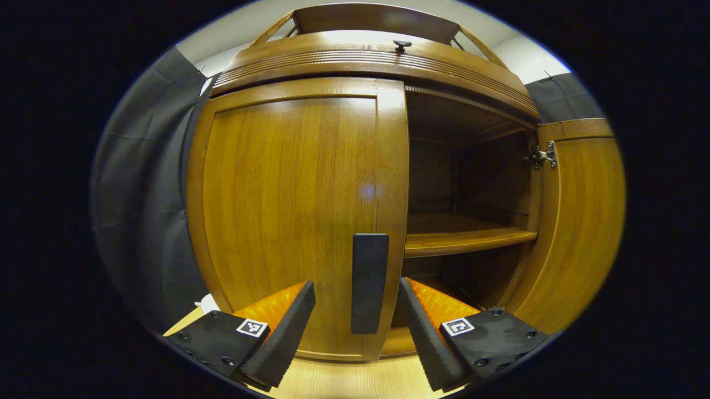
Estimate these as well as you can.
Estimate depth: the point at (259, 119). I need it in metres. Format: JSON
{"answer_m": 0.166}
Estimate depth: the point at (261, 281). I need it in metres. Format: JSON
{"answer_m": 0.185}
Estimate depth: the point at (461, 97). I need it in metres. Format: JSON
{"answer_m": 0.174}
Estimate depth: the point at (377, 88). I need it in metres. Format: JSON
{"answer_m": 0.167}
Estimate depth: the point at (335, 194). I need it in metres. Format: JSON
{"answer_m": 0.179}
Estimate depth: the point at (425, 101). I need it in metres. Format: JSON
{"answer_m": 0.205}
